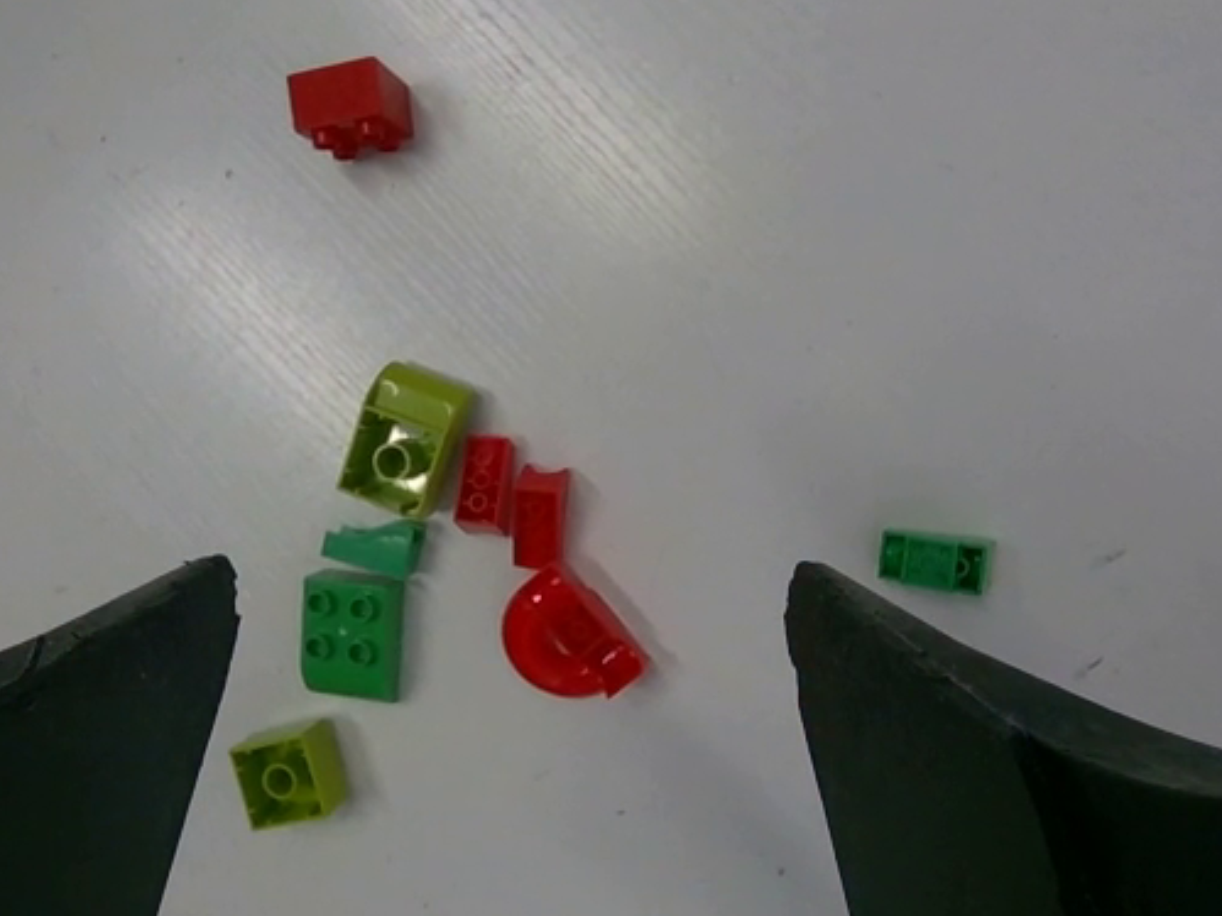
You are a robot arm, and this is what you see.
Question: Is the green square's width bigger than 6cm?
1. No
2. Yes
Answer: 1

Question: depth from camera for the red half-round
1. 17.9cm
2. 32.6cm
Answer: 2

